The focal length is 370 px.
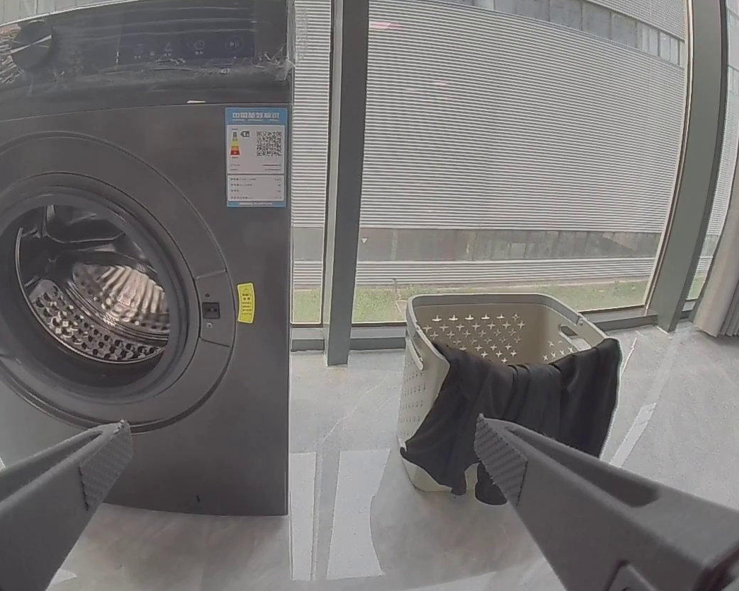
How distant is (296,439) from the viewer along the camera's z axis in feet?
2.846

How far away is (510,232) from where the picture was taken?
1.267m

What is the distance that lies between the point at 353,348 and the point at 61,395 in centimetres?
88.5

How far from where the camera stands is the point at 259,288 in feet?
1.426

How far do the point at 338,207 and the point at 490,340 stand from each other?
0.506m

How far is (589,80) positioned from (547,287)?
2.523 ft

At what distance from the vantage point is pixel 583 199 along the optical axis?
4.190 feet

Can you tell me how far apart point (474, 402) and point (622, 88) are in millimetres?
1308

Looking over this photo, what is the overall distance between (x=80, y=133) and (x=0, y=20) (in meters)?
1.055

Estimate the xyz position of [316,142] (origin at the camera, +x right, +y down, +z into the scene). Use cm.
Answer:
(-13.8, -42.1, 95.1)

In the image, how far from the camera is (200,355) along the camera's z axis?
1.535ft

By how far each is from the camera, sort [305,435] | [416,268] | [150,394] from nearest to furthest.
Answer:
[150,394]
[305,435]
[416,268]

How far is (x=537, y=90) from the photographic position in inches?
41.60

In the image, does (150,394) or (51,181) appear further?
(150,394)

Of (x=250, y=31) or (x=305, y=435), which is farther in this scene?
(x=305, y=435)

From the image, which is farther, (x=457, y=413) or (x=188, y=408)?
(x=457, y=413)

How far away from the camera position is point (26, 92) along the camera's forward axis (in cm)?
26.0

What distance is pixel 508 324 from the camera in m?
0.901

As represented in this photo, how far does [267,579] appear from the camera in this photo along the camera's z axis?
0.551m

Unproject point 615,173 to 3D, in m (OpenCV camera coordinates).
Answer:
(0.963, -0.428, 1.263)

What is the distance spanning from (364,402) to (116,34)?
979 millimetres

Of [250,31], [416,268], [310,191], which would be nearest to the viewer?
[250,31]

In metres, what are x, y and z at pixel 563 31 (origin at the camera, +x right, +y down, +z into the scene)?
(0.691, -0.835, 0.987)
